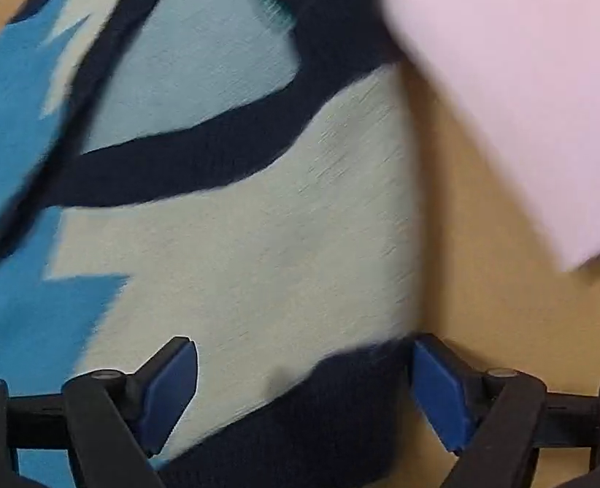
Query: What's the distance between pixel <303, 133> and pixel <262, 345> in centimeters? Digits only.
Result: 7.8
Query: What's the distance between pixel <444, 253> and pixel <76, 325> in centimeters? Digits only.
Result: 19.5
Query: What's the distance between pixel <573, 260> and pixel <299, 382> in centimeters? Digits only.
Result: 9.4
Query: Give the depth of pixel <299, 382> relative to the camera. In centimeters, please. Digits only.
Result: 17.5
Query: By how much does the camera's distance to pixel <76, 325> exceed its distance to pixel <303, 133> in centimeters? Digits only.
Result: 7.2
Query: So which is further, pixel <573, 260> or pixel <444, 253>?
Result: pixel <444, 253>
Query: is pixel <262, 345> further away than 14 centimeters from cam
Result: Yes
